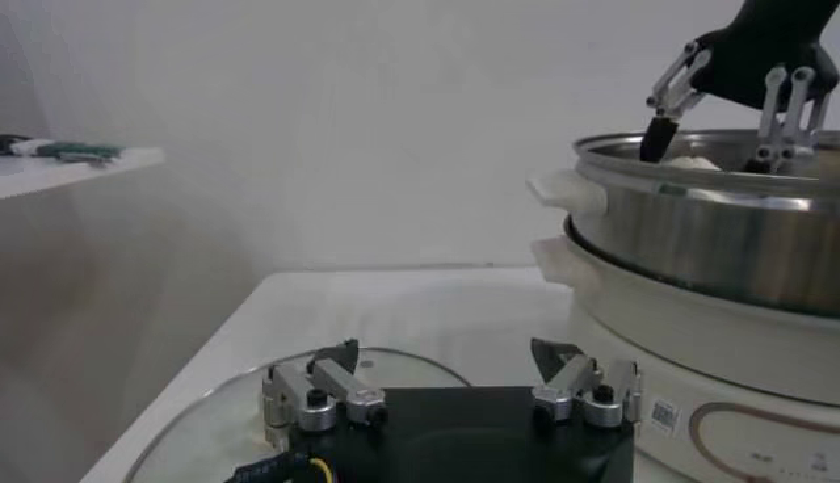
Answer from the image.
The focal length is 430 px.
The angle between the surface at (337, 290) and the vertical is 90°.
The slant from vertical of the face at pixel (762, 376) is 3°.
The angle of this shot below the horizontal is 19°.
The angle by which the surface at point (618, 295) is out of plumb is 8°.
